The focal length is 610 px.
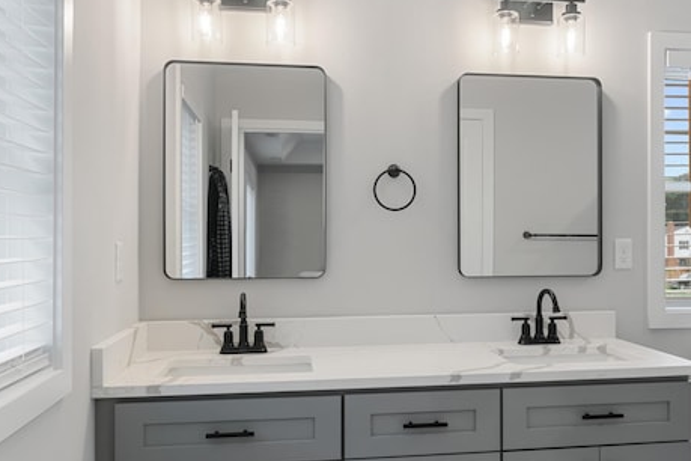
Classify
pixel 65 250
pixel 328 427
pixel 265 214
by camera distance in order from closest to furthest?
1. pixel 65 250
2. pixel 328 427
3. pixel 265 214

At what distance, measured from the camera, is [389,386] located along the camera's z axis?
183 centimetres

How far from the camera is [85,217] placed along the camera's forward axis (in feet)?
5.45

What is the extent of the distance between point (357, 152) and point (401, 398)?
38.3 inches

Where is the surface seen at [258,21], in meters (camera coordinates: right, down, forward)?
(-0.33, -0.79, 2.35)

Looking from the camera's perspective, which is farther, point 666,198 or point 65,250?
point 666,198

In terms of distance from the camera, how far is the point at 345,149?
2.37m

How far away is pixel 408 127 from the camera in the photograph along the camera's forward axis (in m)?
2.39

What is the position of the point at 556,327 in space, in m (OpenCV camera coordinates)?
(0.84, 0.39, 2.38)

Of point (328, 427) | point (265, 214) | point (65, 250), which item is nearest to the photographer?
point (65, 250)

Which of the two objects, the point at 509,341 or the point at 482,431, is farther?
the point at 509,341

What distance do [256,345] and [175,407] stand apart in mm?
463

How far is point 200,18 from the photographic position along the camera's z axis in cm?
229

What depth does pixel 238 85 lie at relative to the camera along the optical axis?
230cm

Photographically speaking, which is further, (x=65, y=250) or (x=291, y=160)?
(x=291, y=160)

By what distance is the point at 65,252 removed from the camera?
58.0 inches

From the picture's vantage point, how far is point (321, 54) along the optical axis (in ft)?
7.77

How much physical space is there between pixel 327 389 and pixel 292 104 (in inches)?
42.5

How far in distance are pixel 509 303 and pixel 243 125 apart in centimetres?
125

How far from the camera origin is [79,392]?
64.4 inches

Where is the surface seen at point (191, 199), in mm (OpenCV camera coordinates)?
(-558, -113, 2289)

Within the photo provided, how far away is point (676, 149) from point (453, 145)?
0.98 m

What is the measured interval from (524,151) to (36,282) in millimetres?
1774
